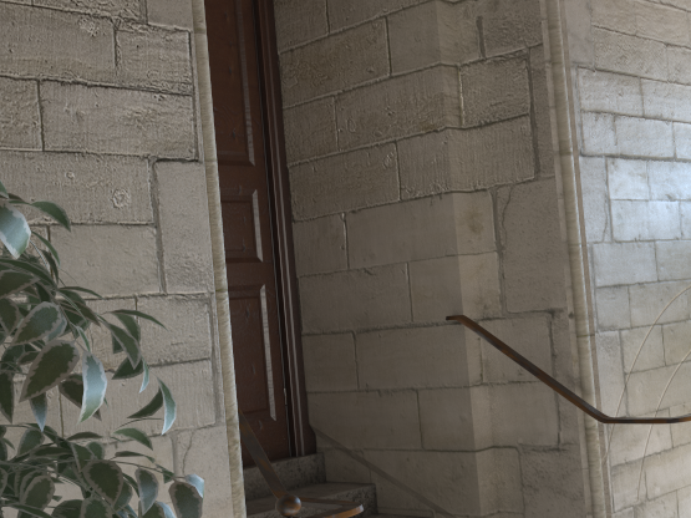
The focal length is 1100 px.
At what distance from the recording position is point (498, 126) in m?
3.42

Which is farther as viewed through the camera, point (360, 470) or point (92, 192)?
point (360, 470)

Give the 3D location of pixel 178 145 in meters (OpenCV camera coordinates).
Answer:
(-0.34, -0.23, 2.28)

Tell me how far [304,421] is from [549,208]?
1.25 meters

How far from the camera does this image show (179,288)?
7.39ft

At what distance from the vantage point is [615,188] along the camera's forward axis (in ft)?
11.1

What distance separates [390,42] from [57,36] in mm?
1680

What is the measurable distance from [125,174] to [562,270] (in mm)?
1527

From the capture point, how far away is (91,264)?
2.12m

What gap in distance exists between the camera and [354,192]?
12.4 ft

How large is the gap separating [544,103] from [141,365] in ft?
7.06

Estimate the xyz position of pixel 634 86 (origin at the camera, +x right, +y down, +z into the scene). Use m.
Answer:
(0.94, -0.56, 3.53)

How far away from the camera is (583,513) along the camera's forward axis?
3228 mm

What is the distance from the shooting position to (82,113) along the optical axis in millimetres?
2142

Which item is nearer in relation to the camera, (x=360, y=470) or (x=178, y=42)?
(x=178, y=42)

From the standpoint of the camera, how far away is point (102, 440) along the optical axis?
2.10 m

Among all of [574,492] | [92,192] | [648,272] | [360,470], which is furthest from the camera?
[360,470]

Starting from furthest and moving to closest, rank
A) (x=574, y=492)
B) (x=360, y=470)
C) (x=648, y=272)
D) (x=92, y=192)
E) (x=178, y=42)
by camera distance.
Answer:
(x=360, y=470)
(x=648, y=272)
(x=574, y=492)
(x=178, y=42)
(x=92, y=192)

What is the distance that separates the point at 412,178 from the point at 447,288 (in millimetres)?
380

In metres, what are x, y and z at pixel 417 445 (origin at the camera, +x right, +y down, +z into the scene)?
(0.24, 0.61, 3.59)

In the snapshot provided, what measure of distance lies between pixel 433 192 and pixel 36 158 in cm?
167

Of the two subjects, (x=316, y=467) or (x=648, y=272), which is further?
(x=316, y=467)

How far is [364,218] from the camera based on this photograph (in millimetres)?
3743
